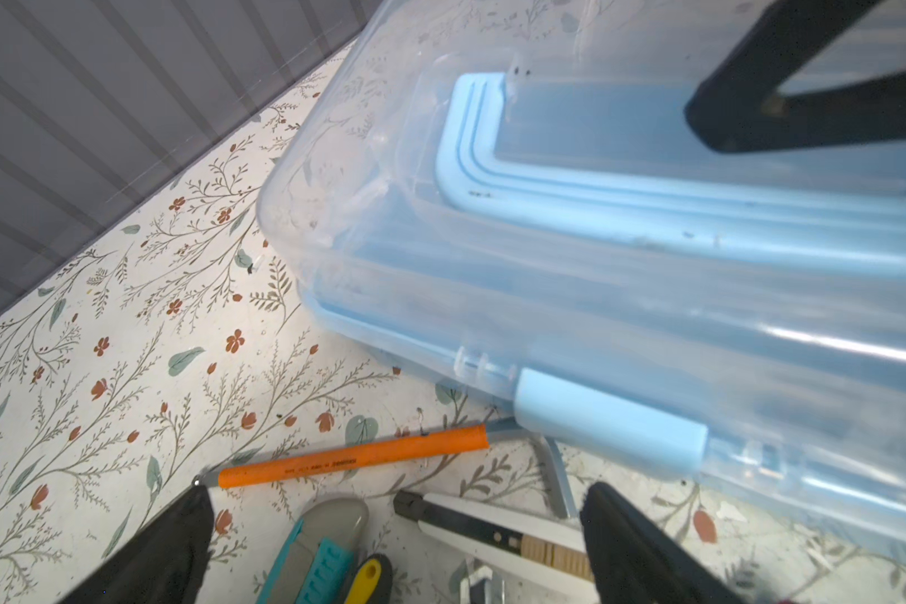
Relative to my fingers, the teal knife near 319,564 is on my left.
Distance from the fingertips to the white knife near 487,528: 9.7 cm.
The gripper's vertical error to the teal knife near 319,564, expressed in its own frame, is 10.0 cm down.
